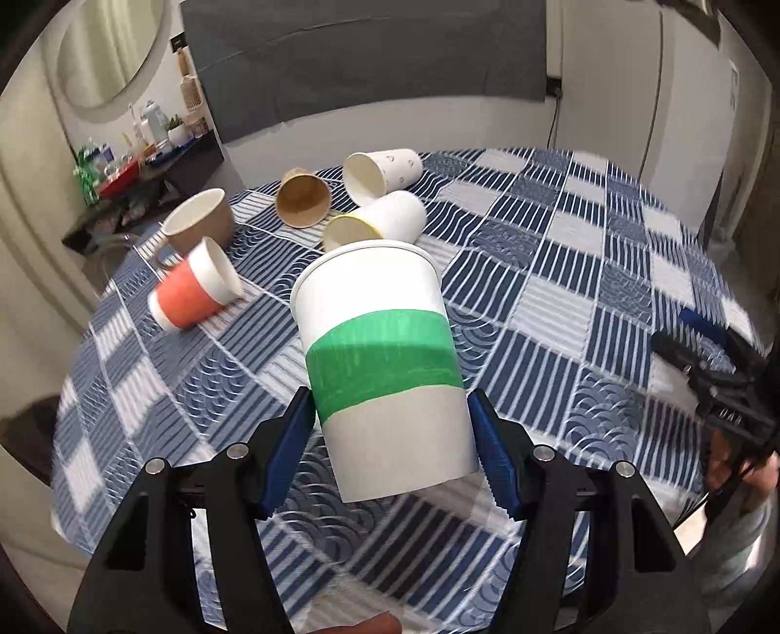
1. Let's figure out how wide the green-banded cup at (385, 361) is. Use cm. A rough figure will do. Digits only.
6
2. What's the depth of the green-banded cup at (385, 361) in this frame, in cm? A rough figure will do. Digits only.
10
